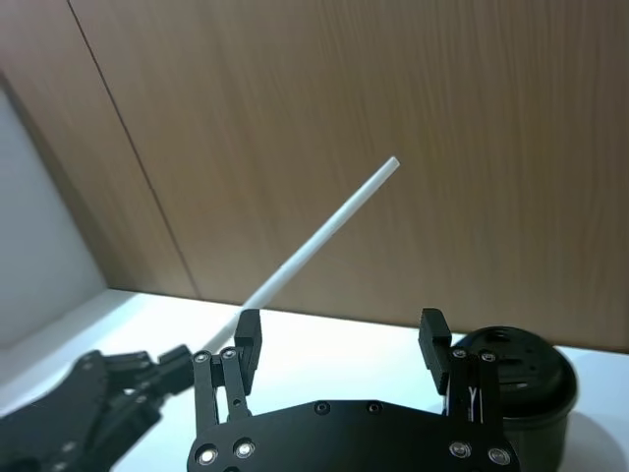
<question>Depth check: is the spot at pixel 397,334 in front of the spot at pixel 222,308 from the camera's point of view?</question>
<answer>Yes</answer>
<question>How far does the spot at pixel 301,229 lie from the point of view of this shot? (in mm) Digits only.</question>
<answer>541</answer>
<question>How far away from the viewer does the spot at pixel 588,363 sit? (in mm) Digits only.</question>
<answer>390</answer>
<question>Depth-wise, which is further back, the spot at pixel 345,339 or the spot at pixel 576,322?</question>
<answer>spot at pixel 345,339</answer>
